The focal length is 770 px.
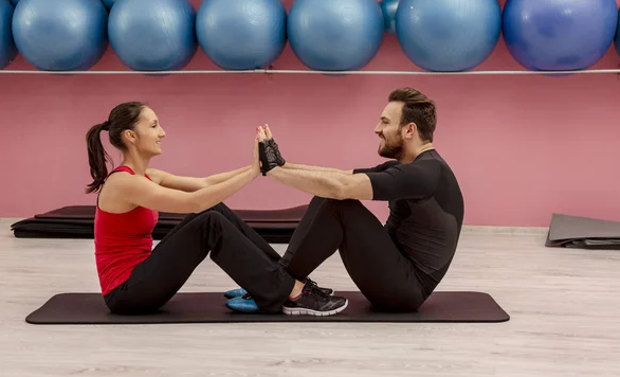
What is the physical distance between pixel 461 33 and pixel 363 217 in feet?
5.36

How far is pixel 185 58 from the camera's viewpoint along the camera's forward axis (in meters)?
4.25

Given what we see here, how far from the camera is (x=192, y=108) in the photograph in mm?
4757

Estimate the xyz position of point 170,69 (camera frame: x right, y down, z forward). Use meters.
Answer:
(-0.77, -0.66, 4.26)

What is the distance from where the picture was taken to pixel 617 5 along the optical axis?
430cm

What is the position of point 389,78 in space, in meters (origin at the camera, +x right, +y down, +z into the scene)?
(0.48, -0.66, 4.64)

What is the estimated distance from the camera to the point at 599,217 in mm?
4614

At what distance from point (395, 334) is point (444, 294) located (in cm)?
59

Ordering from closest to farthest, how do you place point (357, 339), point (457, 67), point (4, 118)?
point (357, 339) < point (457, 67) < point (4, 118)

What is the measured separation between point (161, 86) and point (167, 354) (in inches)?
105

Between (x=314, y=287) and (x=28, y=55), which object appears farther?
(x=28, y=55)

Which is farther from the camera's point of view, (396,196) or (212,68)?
(212,68)

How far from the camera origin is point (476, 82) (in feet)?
15.1

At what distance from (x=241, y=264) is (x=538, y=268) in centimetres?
168

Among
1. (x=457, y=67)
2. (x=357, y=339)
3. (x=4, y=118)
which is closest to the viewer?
(x=357, y=339)

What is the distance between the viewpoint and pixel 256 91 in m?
4.71

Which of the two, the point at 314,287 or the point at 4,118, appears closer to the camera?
the point at 314,287

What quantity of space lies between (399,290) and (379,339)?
24 centimetres

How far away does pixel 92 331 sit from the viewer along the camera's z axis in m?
2.60

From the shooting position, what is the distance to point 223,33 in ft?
13.1

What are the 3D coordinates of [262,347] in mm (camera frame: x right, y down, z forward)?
(-150, 509, 2460)

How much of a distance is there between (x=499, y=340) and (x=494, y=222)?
2.21 m

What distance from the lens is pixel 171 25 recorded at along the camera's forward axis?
13.3 feet
